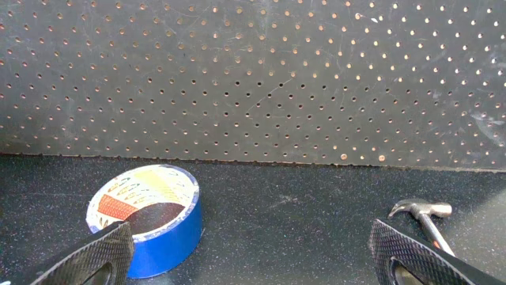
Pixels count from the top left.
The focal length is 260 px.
Q: Drawing a vertical line through the tape roll at 146,214, how many of the hammer at 423,215 and the tape roll at 146,214 lie strictly to its left in the picture: none or one?
Options: one | none
A: none
Q: If air were blown at the hammer at 423,215 from the photo's middle outward, which way would the hammer at 423,215 be pushed, left or right?
Options: right | left
A: right
Q: From the viewpoint of someone looking back toward the camera, is the tape roll at 146,214 on their left or right?
Options: right | left
A: right
